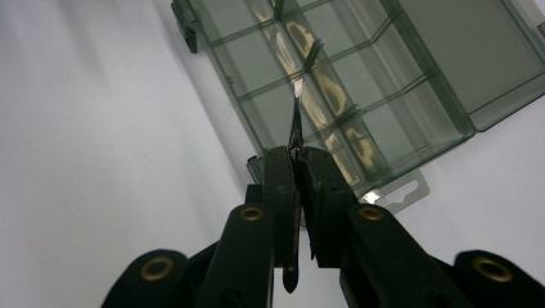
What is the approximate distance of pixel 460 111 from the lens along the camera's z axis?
0.592 feet

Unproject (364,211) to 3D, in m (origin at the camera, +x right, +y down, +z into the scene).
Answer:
(0.024, 0.015, 0.072)

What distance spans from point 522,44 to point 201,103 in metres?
0.28

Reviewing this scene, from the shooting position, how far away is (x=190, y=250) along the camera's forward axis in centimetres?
18.7

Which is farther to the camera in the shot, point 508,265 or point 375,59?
point 375,59

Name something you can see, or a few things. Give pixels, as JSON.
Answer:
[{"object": "thin metal strip", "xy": [296, 128]}]

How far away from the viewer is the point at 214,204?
0.19 meters

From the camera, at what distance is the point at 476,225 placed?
0.21 meters

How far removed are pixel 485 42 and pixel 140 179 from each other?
0.30 m

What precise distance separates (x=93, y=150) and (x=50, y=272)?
81mm

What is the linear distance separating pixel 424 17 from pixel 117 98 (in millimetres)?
254

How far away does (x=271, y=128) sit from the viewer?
206 mm

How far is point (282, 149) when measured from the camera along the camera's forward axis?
0.363 feet

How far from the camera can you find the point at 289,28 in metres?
0.22

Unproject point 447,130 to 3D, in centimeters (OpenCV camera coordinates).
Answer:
(13.7, -1.8, 21.7)

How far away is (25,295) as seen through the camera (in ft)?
0.57

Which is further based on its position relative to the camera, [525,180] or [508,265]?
[525,180]

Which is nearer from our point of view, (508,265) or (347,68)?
(508,265)
